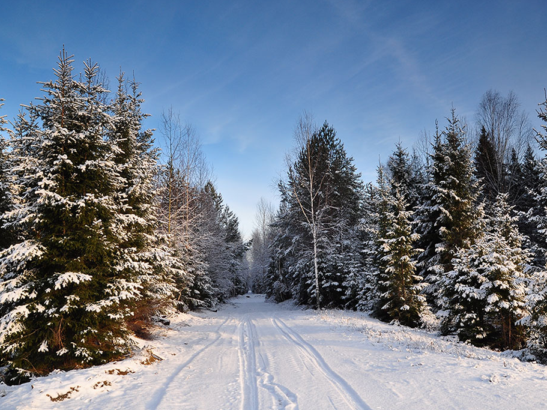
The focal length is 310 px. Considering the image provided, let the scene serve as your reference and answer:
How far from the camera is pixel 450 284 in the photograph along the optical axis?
1264cm

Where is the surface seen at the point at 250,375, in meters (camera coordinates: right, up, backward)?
(-0.57, -4.25, -7.66)

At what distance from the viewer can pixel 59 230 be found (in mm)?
9140

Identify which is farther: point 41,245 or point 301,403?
point 41,245

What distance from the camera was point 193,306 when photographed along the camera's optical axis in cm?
2487

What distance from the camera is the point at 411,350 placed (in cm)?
907

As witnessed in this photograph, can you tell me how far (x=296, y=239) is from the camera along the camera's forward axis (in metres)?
25.8

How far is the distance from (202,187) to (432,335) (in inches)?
768

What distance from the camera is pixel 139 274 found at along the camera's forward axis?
11.4 meters

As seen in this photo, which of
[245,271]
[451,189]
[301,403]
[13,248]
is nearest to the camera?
[301,403]

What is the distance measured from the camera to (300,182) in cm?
2552

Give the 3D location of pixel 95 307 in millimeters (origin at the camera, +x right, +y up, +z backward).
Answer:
(-4931, -2848, -8626)

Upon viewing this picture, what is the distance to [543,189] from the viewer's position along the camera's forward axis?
9.93m

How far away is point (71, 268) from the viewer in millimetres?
8792

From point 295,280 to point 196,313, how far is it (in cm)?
927

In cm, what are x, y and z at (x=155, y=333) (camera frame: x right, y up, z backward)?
(-531, -579, -1394)

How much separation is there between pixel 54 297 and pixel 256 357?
6.03 metres

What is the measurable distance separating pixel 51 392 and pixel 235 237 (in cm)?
4217

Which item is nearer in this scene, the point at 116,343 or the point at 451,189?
the point at 116,343

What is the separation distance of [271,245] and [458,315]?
2531cm

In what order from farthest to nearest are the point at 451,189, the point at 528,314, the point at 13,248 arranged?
the point at 451,189, the point at 528,314, the point at 13,248

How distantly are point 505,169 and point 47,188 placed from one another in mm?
32668

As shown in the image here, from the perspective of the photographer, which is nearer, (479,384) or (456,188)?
(479,384)
